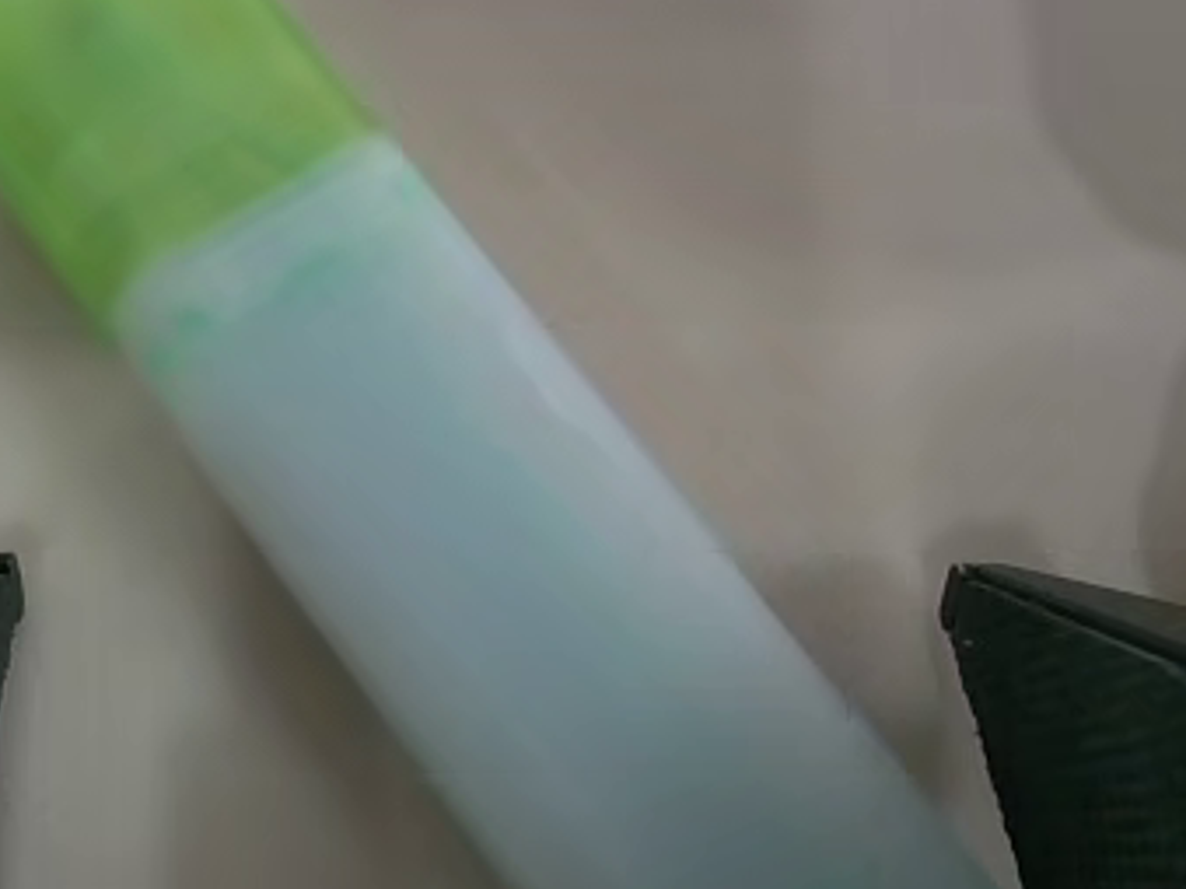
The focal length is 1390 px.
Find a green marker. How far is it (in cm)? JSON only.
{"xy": [474, 701], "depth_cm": 9.0}
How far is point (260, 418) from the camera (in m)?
0.10
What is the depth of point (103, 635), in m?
0.10
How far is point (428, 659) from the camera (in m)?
0.09
